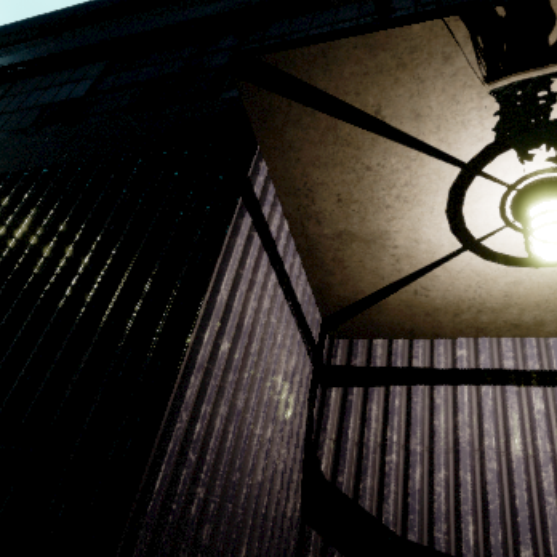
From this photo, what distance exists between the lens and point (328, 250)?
363 cm

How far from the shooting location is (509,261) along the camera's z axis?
3.38 m

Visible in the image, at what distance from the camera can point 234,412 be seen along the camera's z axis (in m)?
2.57

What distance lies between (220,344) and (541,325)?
2609mm

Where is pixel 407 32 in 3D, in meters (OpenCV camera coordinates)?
(0.59, -1.12, 2.44)

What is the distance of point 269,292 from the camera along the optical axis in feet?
10.3

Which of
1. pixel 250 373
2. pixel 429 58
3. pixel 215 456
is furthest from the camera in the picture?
pixel 250 373

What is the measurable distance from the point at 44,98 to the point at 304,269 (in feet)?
10.4

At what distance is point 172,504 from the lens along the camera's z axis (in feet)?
6.51

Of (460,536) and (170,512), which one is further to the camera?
(460,536)

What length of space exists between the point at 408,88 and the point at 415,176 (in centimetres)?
55

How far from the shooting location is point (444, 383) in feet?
12.7

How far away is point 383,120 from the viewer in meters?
2.80

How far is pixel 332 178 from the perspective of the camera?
315cm

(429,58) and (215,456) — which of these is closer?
(215,456)

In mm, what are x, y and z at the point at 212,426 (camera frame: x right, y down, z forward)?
(-308, 690, 2337)

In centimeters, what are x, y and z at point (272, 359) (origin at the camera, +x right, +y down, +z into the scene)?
(-3, 50, 313)

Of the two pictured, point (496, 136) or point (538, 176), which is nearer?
point (496, 136)

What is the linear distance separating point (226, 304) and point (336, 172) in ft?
3.69

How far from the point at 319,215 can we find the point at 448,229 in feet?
2.71

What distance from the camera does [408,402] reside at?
12.7 feet

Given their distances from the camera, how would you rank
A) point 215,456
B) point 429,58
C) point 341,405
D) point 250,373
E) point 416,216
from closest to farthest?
point 215,456, point 429,58, point 250,373, point 416,216, point 341,405

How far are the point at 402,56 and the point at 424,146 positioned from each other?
52 cm
